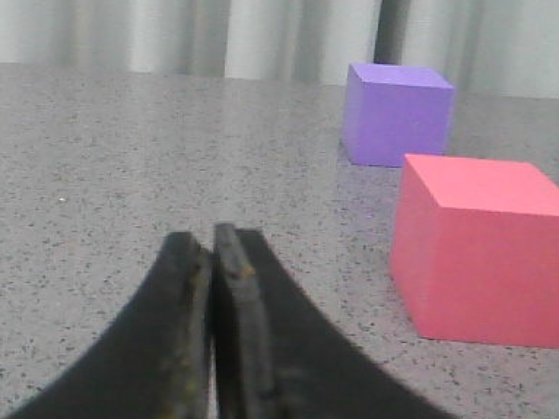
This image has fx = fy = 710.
Can you estimate how wide the purple cube actually is? I need it in cm. Reply in plain English.
Something like 7.0 centimetres.

Tell me the distance from the camera to the purple cube. I need it in cm. Reply in plain English.
I'd say 47.7 centimetres.

Estimate the distance between the camera and the pinkish-red block. I need it in cm. Reply in plain English.
Maybe 28.4 centimetres.

